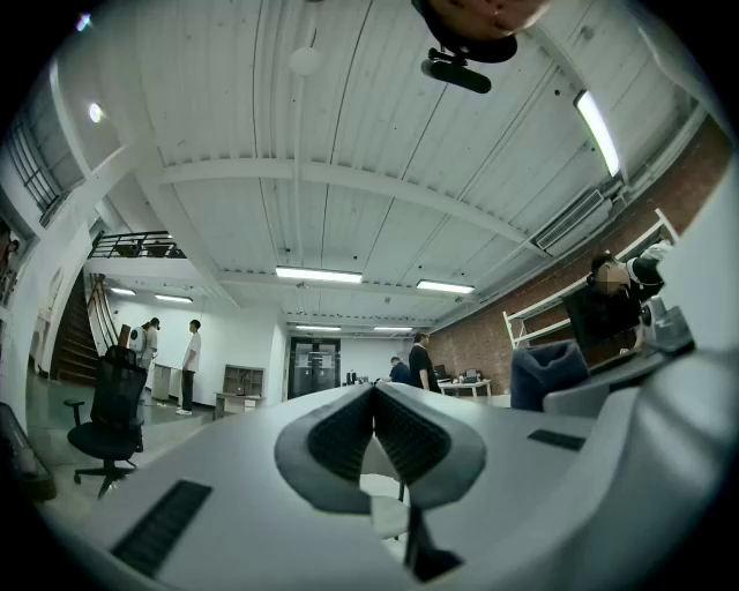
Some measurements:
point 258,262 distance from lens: 2578 mm.
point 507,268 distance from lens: 3011 mm.
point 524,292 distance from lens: 2938 mm.
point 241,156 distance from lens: 1147 mm.
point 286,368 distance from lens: 4689 mm.
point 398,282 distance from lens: 3407 mm.
